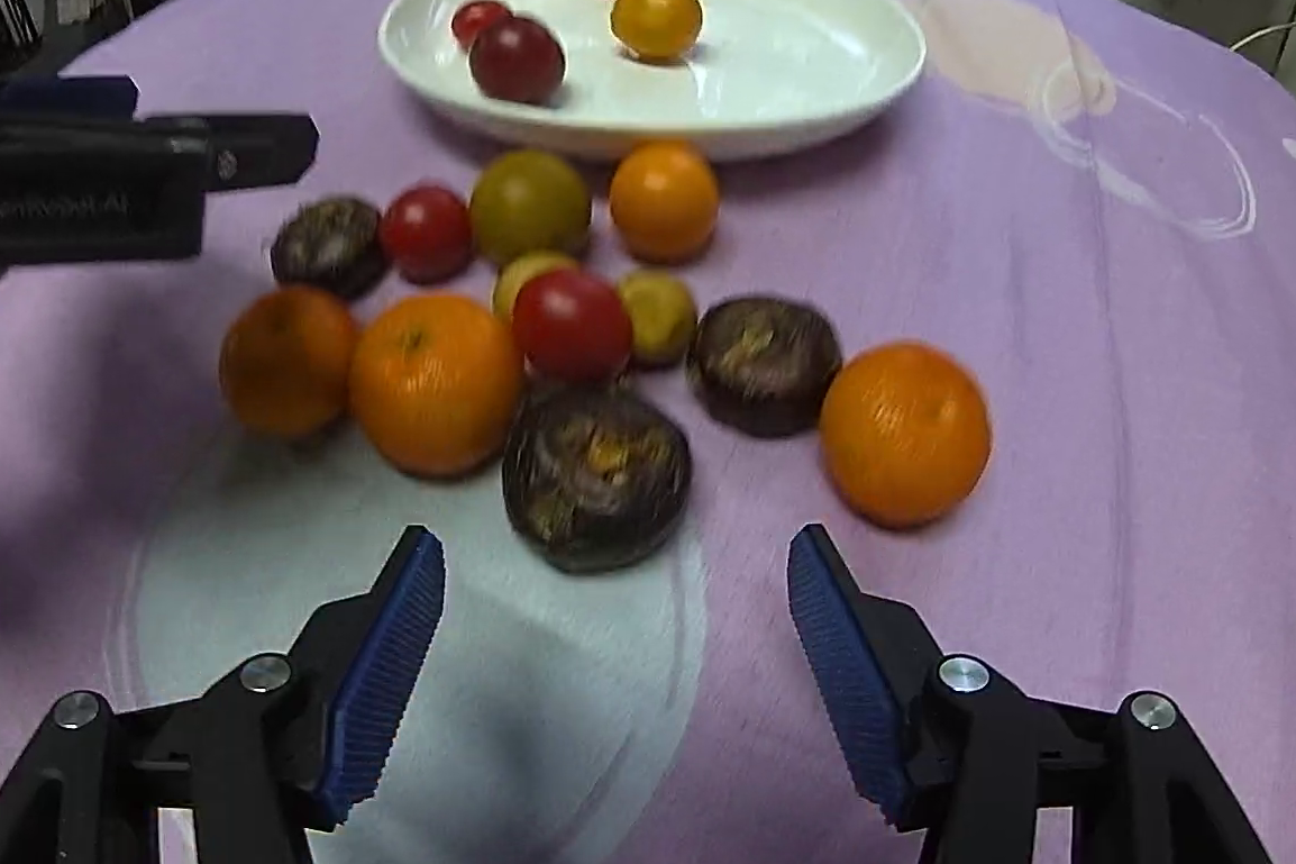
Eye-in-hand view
### Looking at this photo, is the white plate or the small red tomato seen at (423,233) farther from where the picture was taken?
A. the white plate B. the small red tomato
A

### To grasp the small red tomato seen at (423,233), what opening width is needed?
A. 2.9 cm B. 4.6 cm
A

